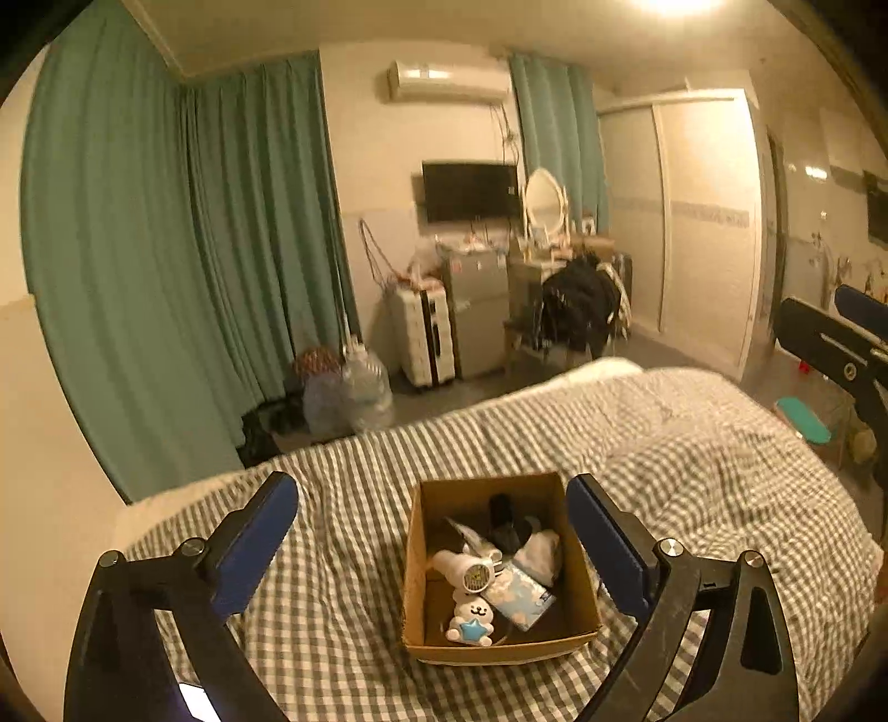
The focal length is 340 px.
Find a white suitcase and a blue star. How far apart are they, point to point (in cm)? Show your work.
White suitcase: pixel (420, 317), depth ≈ 194.1 cm
Blue star: pixel (473, 630), depth ≈ 29.0 cm
Gap in the image plane ≈ 63.3 cm
Depth gap = 194.1 - 29.0 = 165.1 cm
Total distance = sqrt(gap in the image plane^2 + depth gap^2) = sqrt(63.3^2 + 165.1^2) = 176.8 cm
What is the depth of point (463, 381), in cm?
221.8
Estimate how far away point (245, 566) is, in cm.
7.2
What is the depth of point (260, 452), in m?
1.720
